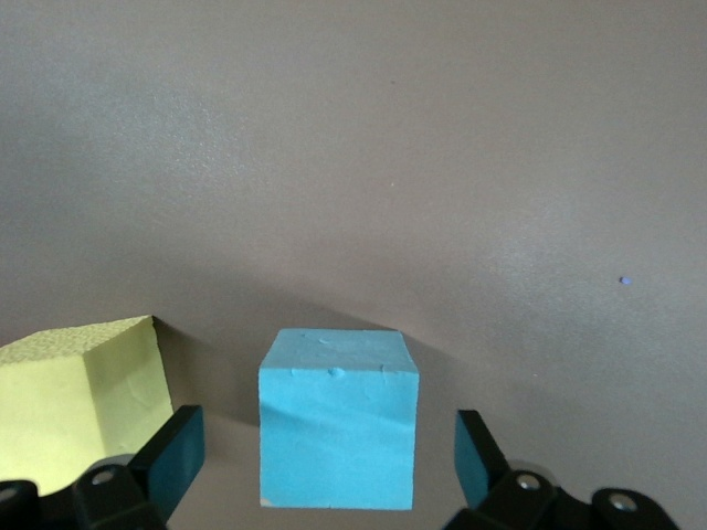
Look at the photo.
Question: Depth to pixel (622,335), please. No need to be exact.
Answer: Depth: 0.23 meters.

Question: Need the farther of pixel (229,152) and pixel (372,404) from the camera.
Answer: Pixel (229,152) is further.

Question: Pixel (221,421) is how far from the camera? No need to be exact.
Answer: Close to 0.23 meters.

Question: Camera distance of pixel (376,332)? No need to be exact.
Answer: The camera is 0.22 meters from pixel (376,332).

